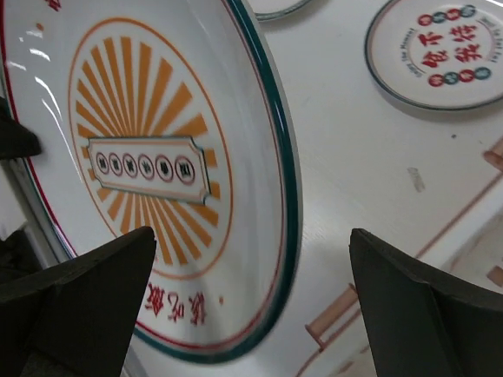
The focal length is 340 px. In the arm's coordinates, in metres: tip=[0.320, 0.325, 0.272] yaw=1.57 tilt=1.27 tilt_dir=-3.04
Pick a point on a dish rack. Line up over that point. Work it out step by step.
Dish rack: at (494, 219)
Going straight down, the gripper lands at: (250, 235)
Error right in the image ≈ 0.126 m
Error up in the image ≈ 0.026 m
Image right, in the arm's axes = (cos(yaw), sin(yaw)) = (cos(1.57), sin(1.57)) = (0.001, 1.000)
Image up, in the arm's axes = (-sin(yaw), cos(yaw)) = (-1.000, 0.001)
Move = error right · image right + error up · image up = 0.126 · (0.001, 1.000) + 0.026 · (-1.000, 0.001) = (-0.026, 0.126) m
New position = tip + move = (0.320, 0.325) + (-0.026, 0.126) = (0.294, 0.451) m
Distance to move = √((-0.026)² + 0.126²) = 0.129 m
Lined up already (within 0.02 m)? 0.129 ≥ 0.02, so no
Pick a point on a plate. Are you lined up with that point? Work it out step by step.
Plate: at (155, 109)
Going straight down, the gripper lands at: (250, 235)
Error right in the image ≈ -0.029 m
Error up in the image ≈ 0.046 m
Image right, in the arm's axes = (cos(yaw), sin(yaw)) = (cos(1.57), sin(1.57)) = (0.001, 1.000)
Image up, in the arm's axes = (-sin(yaw), cos(yaw)) = (-1.000, 0.001)
Move = error right · image right + error up · image up = -0.029 · (0.001, 1.000) + 0.046 · (-1.000, 0.001) = (-0.046, -0.029) m
New position = tip + move = (0.320, 0.325) + (-0.046, -0.029) = (0.274, 0.296) m
Distance to move = √((-0.046)² + (-0.029)²) = 0.054 m
Lined up (within 0.02 m)? 0.054 ≥ 0.02, so no
